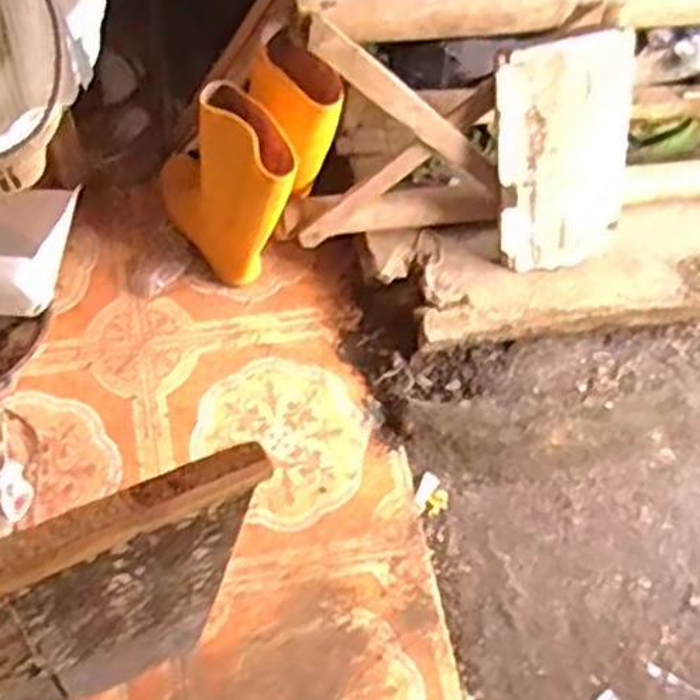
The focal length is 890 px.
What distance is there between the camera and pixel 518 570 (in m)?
1.468

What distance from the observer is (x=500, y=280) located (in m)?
1.514

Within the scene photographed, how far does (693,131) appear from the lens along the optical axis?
167.9 cm

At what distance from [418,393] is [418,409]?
0.029 m

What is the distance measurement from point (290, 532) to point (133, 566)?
2.532ft

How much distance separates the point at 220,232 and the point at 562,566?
0.786m

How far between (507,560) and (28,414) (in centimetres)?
81.1

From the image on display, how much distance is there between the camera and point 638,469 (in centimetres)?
155.7

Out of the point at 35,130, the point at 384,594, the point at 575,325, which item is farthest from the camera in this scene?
the point at 575,325

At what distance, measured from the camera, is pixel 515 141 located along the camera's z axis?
1344 millimetres

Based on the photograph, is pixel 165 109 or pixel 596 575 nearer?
pixel 596 575

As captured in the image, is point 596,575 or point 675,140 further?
point 675,140

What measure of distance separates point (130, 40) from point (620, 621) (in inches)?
53.29

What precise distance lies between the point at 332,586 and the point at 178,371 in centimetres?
43.4

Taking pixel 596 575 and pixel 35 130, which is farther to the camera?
pixel 596 575

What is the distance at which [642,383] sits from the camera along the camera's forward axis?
61.95 inches

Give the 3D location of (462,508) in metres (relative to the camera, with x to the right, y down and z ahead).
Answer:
(0.182, 0.260, 1.486)

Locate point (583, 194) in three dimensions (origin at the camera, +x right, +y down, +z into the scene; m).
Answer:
(0.373, -0.251, 1.446)

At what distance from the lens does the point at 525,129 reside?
133.0 cm

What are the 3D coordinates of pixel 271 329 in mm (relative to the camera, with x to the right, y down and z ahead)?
(-138, -36, 1544)

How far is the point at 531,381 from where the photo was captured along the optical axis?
5.048ft

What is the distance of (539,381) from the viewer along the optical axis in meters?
1.540

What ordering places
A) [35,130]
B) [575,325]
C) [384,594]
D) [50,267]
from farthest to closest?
[575,325], [384,594], [50,267], [35,130]
